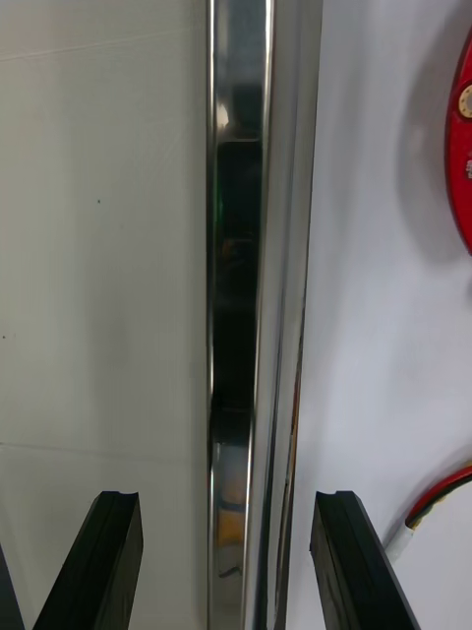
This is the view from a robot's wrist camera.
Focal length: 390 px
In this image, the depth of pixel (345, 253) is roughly 104 millimeters.
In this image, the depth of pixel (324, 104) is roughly 92 millimeters.
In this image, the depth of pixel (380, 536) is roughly 138 millimeters.
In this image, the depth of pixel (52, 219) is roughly 110 millimeters.
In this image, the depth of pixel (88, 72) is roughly 95 millimeters.
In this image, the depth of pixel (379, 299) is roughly 106 millimeters.
